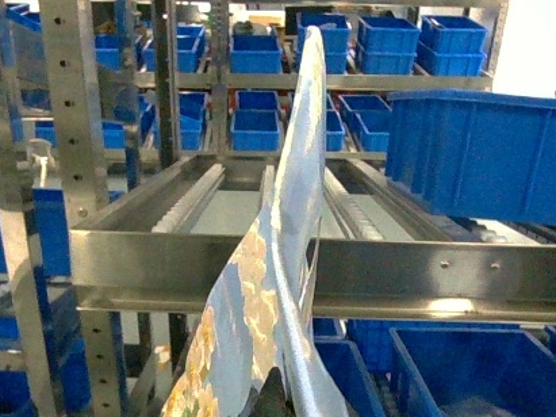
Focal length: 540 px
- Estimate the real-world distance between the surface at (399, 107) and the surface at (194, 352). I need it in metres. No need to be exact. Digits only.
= 0.87
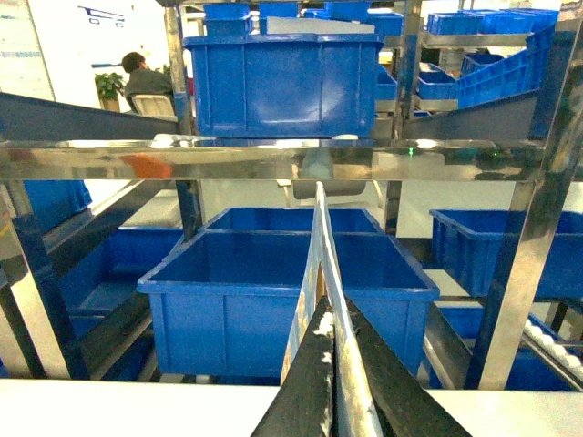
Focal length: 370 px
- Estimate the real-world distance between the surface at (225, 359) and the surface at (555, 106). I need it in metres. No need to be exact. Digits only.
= 0.56
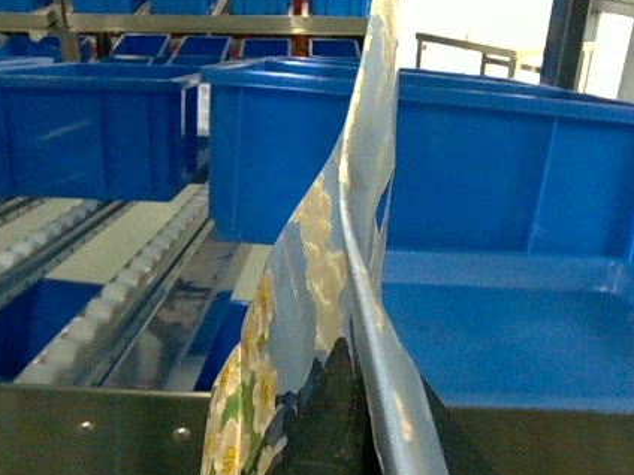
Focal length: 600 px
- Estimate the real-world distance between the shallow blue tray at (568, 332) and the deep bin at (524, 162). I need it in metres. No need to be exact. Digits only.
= 0.15
